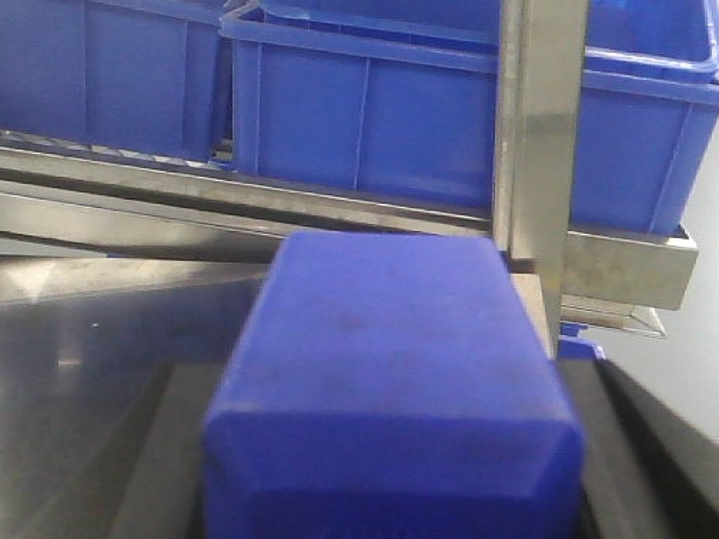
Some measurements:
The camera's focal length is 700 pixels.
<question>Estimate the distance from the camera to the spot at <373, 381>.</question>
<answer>3.3 inches</answer>
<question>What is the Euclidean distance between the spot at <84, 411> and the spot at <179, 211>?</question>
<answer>9.7 inches</answer>
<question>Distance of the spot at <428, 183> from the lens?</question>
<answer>26.5 inches</answer>
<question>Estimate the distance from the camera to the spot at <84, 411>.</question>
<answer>18.3 inches</answer>
